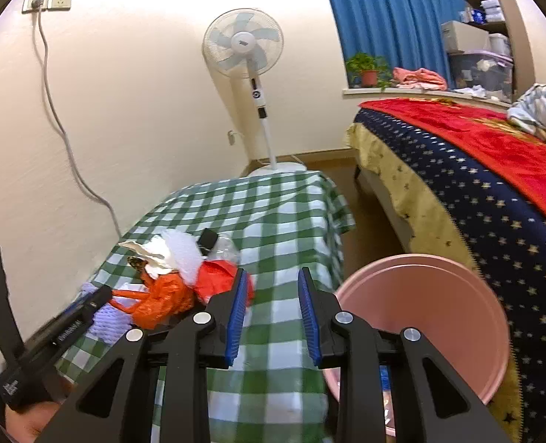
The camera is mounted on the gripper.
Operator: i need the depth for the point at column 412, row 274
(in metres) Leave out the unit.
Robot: 0.288
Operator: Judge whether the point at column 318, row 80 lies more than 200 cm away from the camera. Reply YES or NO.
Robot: NO.
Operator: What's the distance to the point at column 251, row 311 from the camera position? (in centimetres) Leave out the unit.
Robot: 26.2
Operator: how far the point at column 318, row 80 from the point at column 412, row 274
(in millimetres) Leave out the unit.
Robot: 1431
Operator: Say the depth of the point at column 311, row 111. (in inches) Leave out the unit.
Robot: 55.8
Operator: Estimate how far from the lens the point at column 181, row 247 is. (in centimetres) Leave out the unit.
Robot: 28.5
